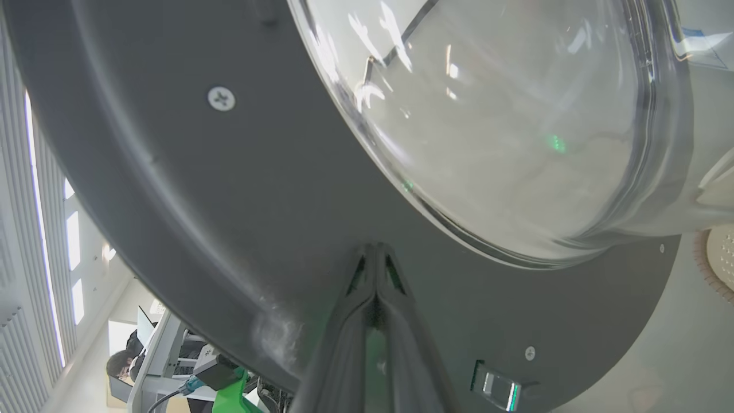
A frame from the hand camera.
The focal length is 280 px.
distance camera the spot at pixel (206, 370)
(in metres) 0.424 m
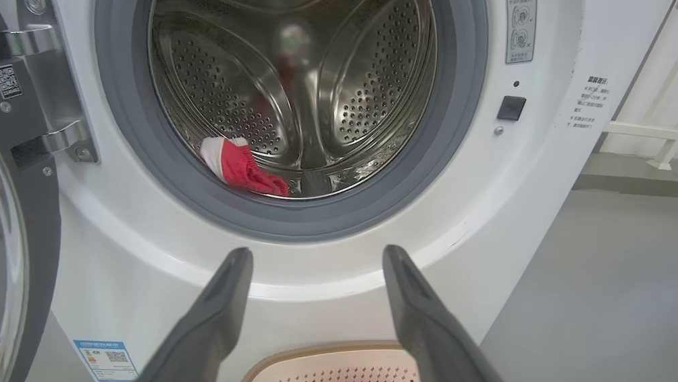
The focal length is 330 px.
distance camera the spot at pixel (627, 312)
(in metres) 0.762 m
